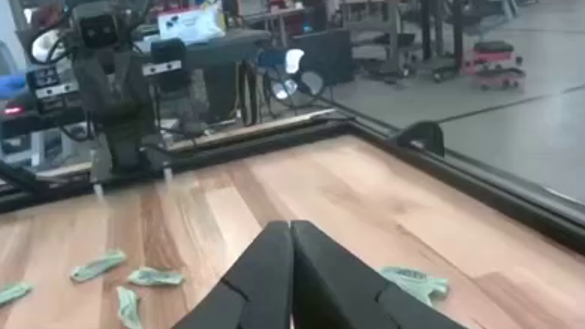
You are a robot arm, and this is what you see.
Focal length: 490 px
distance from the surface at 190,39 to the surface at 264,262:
1.32 metres
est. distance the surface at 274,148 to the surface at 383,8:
2.93 metres
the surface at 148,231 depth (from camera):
0.55 metres
